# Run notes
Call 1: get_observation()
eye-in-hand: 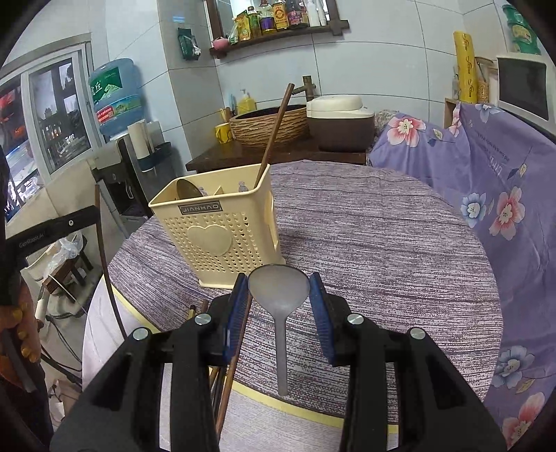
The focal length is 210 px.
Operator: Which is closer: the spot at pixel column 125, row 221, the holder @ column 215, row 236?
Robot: holder @ column 215, row 236
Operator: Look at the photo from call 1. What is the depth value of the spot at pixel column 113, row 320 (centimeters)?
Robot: 26.4
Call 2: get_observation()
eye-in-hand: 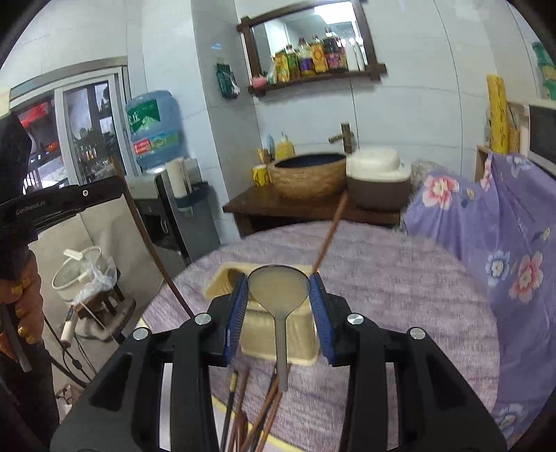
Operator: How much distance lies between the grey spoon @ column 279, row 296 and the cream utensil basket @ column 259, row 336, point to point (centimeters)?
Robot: 19.7
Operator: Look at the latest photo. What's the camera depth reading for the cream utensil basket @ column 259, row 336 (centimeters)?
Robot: 27.2
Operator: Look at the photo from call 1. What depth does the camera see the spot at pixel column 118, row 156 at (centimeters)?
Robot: 72.2
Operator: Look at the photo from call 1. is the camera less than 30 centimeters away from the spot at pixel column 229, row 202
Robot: Yes
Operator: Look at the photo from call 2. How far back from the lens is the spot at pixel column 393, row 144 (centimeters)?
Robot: 93.8
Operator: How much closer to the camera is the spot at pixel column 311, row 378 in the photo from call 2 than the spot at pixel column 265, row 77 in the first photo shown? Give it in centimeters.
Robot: 71.7
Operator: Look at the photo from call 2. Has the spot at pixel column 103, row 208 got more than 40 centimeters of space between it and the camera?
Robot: Yes
